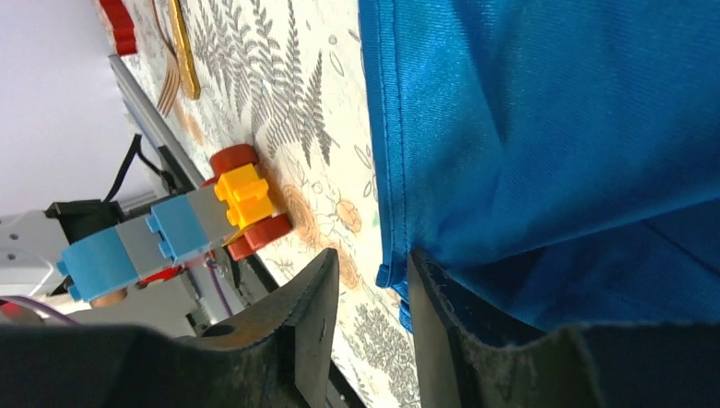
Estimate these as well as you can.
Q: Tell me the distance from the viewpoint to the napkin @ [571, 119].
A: roughly 0.091 meters
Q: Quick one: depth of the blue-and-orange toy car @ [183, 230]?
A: roughly 0.227 meters
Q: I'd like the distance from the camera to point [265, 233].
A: roughly 0.237 meters
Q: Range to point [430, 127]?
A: roughly 0.120 meters
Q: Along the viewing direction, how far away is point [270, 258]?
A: roughly 0.316 meters
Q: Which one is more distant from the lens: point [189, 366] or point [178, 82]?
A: point [178, 82]
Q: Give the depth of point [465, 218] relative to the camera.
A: roughly 0.128 meters
